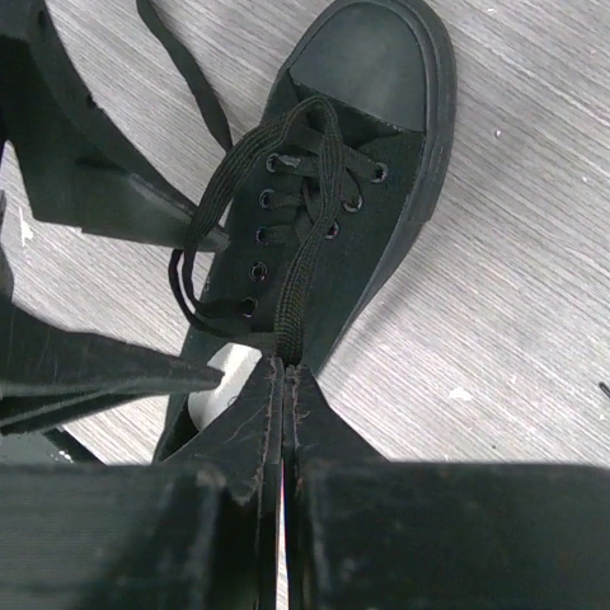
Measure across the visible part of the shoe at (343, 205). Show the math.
Real span ≈ 9.1 cm
Edges: (241, 140), (409, 247)
Span in the image = sqrt((409 - 241)^2 + (247 - 140)^2) = 199 px
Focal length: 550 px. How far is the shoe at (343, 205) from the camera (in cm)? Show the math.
Distance = focal length * real span / span in the image = 550 * 9.1 / 199 = 25.2 cm
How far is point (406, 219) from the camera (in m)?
0.248
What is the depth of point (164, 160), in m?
0.309
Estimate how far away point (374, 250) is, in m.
0.254
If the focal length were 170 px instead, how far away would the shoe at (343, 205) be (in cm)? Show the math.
Distance = focal length * real span / span in the image = 170 * 9.1 / 199 = 7.8 cm
